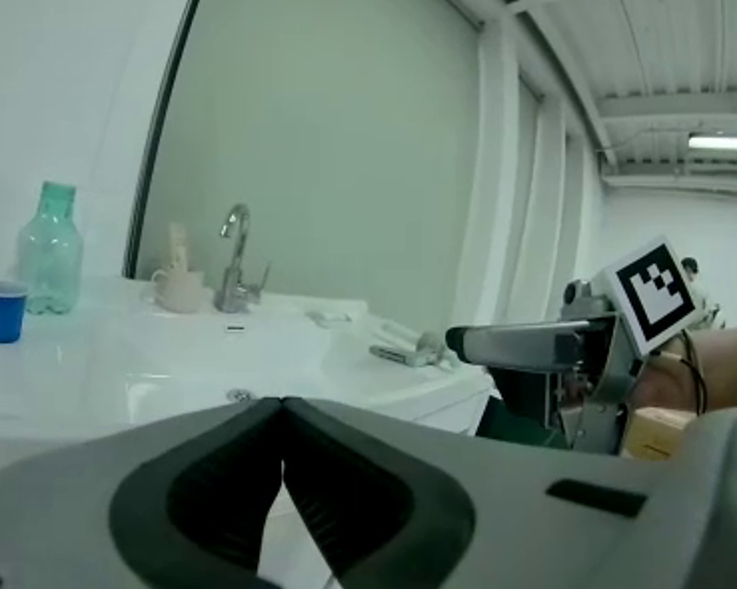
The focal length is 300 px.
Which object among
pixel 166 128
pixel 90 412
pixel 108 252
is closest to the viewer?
pixel 90 412

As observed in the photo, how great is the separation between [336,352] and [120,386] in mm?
513

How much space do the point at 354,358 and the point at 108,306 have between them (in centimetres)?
56.2

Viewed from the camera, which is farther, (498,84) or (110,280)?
(498,84)

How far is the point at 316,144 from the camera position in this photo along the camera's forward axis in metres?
0.945

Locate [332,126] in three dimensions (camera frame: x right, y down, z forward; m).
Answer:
(-0.104, -0.597, 0.974)

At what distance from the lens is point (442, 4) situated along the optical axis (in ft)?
4.239

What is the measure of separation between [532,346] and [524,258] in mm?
2438

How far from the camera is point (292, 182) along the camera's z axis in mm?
915

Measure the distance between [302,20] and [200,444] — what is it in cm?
124.5

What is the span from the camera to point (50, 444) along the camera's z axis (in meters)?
0.139

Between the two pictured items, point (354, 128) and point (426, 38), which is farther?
point (426, 38)

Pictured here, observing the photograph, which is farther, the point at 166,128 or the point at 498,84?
the point at 498,84

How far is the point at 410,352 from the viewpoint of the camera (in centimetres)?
70.0

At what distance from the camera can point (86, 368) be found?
28.5 cm

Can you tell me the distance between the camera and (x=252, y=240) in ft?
2.848

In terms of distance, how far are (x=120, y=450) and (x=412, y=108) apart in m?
1.492

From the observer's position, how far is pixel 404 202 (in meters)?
1.302

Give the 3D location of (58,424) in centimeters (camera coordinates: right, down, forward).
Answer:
(-28.3, 14.4, 18.5)

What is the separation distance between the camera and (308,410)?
4.05 inches

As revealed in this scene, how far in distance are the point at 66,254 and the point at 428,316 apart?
1.500m

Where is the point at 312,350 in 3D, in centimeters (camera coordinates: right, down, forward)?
(-13.3, 14.0, 73.5)

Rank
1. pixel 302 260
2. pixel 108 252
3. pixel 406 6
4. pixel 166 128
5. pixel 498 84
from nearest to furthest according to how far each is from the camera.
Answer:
pixel 108 252, pixel 166 128, pixel 302 260, pixel 406 6, pixel 498 84
